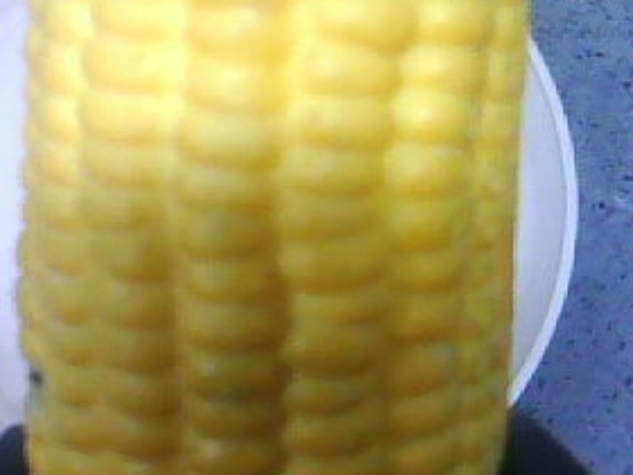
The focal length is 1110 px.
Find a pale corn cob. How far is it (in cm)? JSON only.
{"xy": [279, 3], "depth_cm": 8.1}
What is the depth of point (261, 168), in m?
0.08
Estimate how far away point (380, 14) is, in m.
0.08
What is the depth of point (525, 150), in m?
0.30
